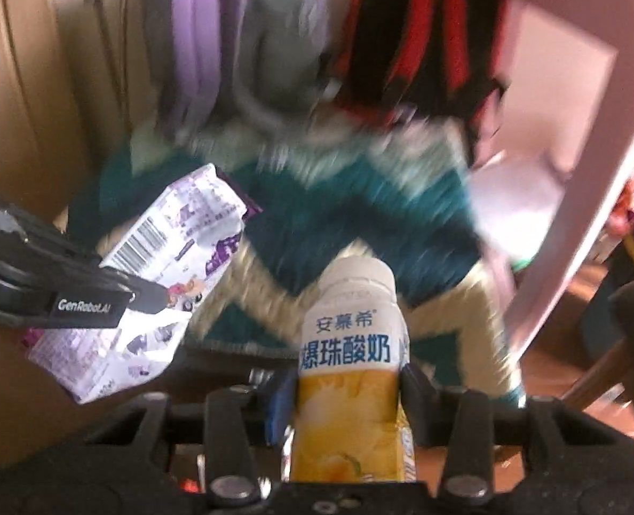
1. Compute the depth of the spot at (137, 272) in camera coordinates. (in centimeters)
About 20.1 centimetres
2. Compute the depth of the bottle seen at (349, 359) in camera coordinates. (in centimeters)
About 12.2 centimetres
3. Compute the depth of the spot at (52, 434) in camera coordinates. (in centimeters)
About 65.7 centimetres
